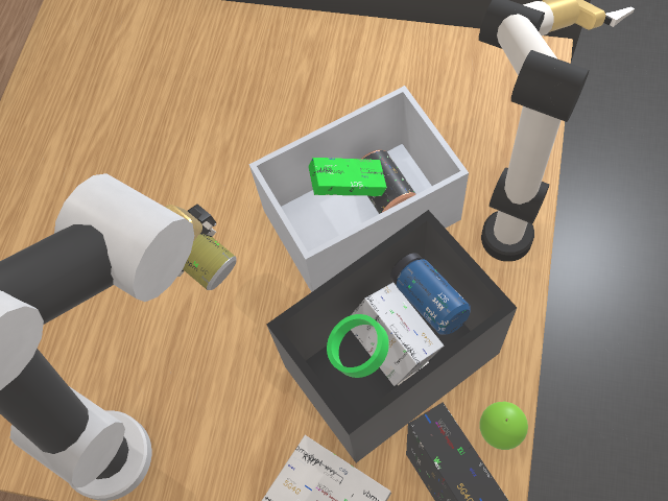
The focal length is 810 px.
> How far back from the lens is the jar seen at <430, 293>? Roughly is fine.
4 feet
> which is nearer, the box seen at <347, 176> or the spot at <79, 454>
The spot at <79, 454>
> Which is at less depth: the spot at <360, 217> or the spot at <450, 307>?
The spot at <450, 307>
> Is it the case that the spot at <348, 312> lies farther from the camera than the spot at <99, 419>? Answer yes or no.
Yes
